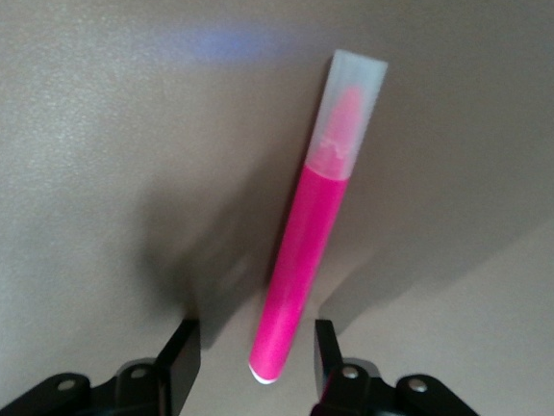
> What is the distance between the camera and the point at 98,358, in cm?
about 16.0 centimeters
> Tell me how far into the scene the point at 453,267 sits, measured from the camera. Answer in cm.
about 15.2 centimeters
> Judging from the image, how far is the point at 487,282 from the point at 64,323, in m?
about 0.175 meters
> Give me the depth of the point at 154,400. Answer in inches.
about 4.0 inches
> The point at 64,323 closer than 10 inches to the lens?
yes
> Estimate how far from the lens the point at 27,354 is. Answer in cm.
about 15.5 centimeters
